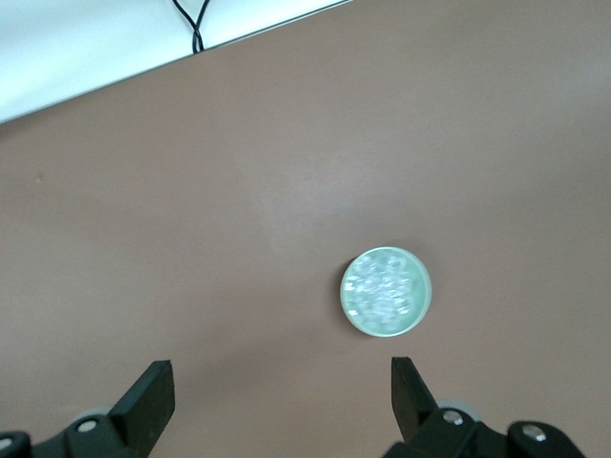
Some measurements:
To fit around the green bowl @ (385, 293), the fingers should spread 13.7 cm.
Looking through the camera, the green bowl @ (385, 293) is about 56.5 cm away.
